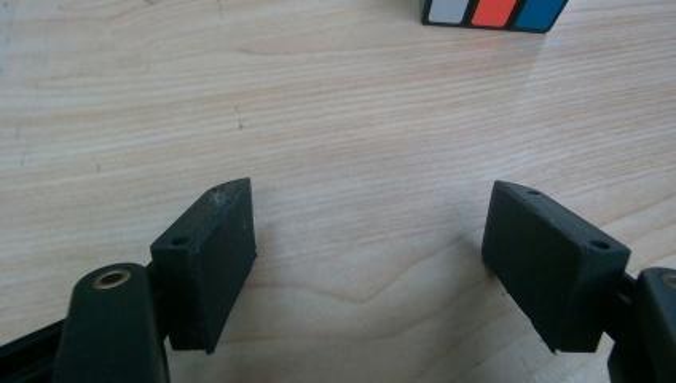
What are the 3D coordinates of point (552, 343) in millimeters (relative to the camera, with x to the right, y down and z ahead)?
(43, 30, 69)

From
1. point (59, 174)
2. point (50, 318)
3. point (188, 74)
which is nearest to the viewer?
point (50, 318)

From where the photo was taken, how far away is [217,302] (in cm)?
6.9

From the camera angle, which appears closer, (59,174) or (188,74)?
(59,174)

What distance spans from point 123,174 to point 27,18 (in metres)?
0.105

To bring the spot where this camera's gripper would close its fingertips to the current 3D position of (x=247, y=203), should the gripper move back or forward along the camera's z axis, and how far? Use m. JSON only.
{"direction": "back", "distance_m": 0.027}

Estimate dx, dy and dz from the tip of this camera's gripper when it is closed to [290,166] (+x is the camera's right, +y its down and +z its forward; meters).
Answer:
(-0.026, -0.016, 0.004)

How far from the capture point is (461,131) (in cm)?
12.5

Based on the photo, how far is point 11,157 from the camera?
11.9 cm

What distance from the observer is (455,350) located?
0.091 m

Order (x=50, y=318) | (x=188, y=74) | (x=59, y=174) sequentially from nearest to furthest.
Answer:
(x=50, y=318)
(x=59, y=174)
(x=188, y=74)

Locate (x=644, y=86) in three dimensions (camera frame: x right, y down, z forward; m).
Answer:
(0.121, -0.041, 0.135)

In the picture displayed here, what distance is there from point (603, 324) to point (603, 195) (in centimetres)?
6.6

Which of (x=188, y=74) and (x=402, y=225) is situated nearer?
(x=402, y=225)

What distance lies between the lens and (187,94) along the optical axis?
5.23 inches

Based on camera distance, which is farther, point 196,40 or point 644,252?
point 196,40

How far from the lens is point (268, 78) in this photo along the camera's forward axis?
137 mm

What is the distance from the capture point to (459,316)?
0.095 m

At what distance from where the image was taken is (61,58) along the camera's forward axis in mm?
142

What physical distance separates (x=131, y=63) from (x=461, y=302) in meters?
0.153

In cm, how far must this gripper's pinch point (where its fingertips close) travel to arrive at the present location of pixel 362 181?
1.1

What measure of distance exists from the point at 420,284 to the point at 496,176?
0.153ft

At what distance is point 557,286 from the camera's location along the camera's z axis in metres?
0.067

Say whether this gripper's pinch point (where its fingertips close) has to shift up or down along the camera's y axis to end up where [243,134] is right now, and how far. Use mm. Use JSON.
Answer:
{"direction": "up", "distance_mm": 28}

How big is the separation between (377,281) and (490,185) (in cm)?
5.0

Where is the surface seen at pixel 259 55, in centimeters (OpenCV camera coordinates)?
(-3.3, -5.7, 14.3)

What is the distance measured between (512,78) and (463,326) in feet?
0.324
